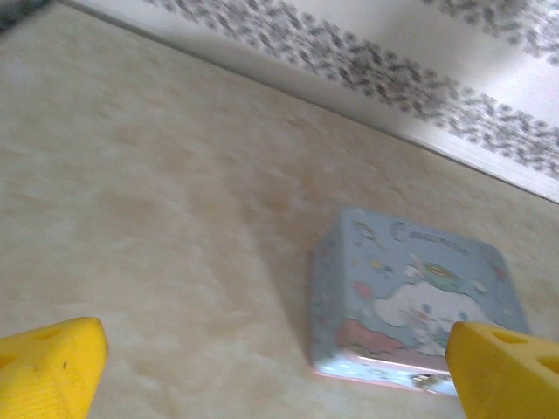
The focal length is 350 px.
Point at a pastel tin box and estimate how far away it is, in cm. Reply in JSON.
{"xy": [395, 279], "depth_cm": 27.2}
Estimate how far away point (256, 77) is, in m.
0.505
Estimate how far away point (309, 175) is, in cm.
42.0
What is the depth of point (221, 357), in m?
0.270
